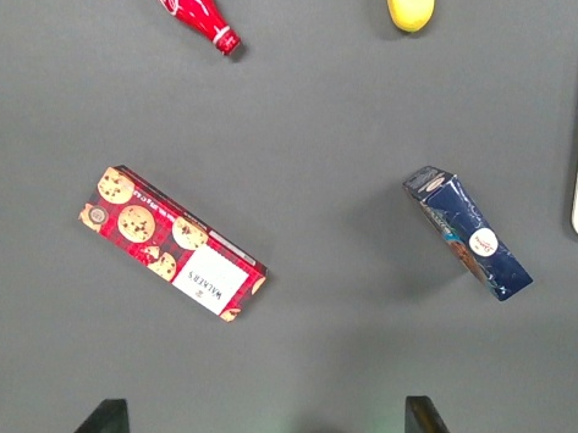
> How far do you reckon point (274, 306) is from point (150, 406) in inches?
9
> Tell me how far it is between point (26, 245) and point (438, 265). Give it in inches.
20
> Point (104, 315) closer than 40 inches to the lens? Return a boolean.
True
> Guess how far point (26, 245) is from the lens. Give it in inches.
24
